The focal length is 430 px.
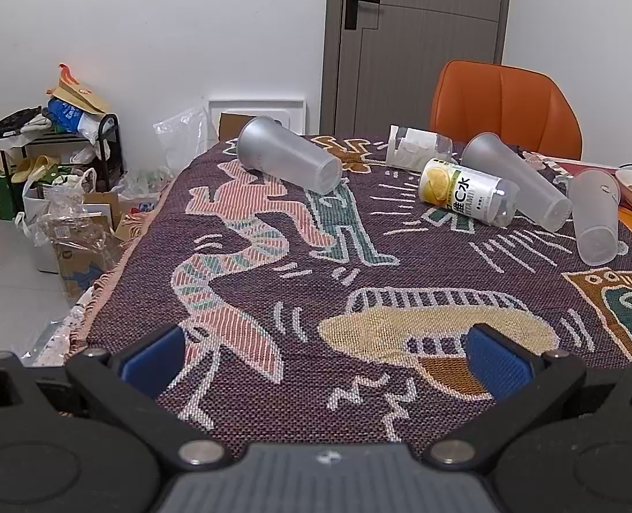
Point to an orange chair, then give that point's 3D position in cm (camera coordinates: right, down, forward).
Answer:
[502,110], at (50.9, -39.3, 104.4)

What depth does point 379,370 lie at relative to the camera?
1.066 feet

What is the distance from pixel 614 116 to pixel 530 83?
1.298 feet

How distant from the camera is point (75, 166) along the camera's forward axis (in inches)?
66.98

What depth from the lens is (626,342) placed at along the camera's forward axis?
0.341 metres

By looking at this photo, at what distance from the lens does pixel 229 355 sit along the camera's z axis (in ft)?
1.071

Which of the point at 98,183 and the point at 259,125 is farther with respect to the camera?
the point at 98,183

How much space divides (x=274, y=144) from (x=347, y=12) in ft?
4.708

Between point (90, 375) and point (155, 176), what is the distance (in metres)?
1.854

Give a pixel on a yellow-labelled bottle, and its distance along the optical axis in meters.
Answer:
(465, 193), 0.516 meters

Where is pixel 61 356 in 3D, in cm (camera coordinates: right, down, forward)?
(-23.0, 9.4, 33.3)

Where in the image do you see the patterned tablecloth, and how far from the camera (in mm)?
(274, 277), 415 mm

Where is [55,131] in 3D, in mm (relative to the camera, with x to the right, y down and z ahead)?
(-1237, -563, 1691)

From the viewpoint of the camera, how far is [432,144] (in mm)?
631

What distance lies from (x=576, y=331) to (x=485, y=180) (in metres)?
0.230

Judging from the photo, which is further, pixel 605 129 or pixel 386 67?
pixel 386 67

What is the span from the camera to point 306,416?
0.286m

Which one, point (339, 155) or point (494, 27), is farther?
point (494, 27)

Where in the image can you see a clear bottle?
(413, 144)

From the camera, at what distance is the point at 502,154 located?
0.580 meters

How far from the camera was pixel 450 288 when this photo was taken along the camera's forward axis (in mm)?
416
